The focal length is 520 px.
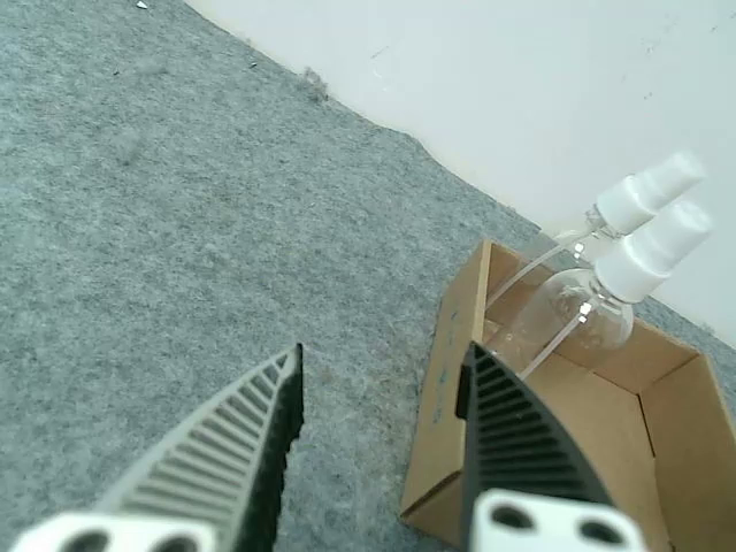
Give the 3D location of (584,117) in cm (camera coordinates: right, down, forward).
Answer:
(19.4, -14.7, 46.3)

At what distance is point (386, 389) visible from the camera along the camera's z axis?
296 millimetres

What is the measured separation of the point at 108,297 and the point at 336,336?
0.12 metres

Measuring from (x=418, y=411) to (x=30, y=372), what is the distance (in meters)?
0.19

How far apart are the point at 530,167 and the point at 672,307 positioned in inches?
8.28

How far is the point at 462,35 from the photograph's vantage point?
45.3 cm

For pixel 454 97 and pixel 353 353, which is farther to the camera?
pixel 454 97

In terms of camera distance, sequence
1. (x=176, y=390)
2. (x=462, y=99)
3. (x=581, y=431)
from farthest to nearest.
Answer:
(x=462, y=99)
(x=581, y=431)
(x=176, y=390)

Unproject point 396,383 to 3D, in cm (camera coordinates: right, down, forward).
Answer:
(1.8, 5.8, 30.1)

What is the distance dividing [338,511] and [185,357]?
104mm

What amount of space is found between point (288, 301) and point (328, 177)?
0.14 m

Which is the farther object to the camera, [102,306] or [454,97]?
[454,97]

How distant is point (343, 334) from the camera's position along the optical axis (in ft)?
1.01

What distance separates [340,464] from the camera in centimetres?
25.5

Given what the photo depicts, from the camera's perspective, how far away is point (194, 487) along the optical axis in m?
0.09

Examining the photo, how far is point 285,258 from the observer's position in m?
0.33

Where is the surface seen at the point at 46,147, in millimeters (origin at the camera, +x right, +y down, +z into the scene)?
(-189, -81, 308)

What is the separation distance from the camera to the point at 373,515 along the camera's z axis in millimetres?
244

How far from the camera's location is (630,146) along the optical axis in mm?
466

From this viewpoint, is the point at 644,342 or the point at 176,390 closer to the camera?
the point at 176,390

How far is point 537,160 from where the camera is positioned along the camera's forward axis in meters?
0.51

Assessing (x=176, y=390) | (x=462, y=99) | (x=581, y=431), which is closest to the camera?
(x=176, y=390)

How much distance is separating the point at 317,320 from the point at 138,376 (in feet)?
0.34
